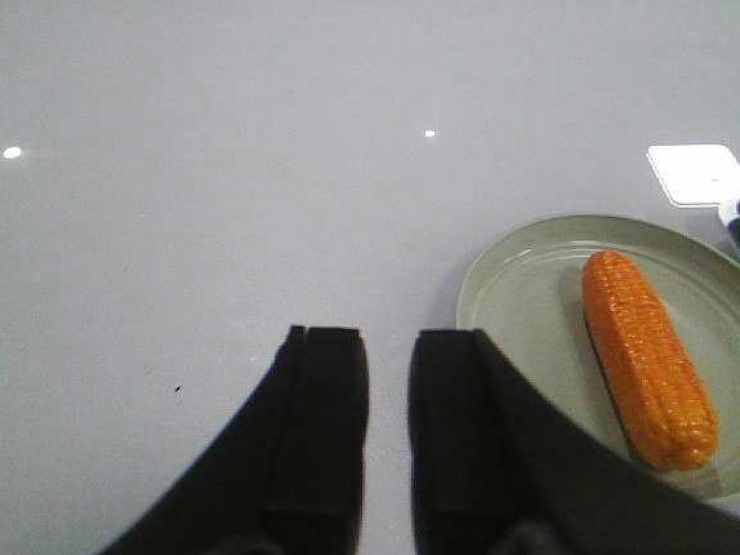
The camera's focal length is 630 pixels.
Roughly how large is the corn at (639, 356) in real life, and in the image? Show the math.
Actual span ~ 13.1 cm
Opposite edges: (591, 255), (693, 467)
Span in the image = sqrt((693 - 591)**2 + (467 - 255)**2) = 235 px
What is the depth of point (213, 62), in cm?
63.7
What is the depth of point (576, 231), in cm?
43.3
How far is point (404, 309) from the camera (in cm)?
41.3
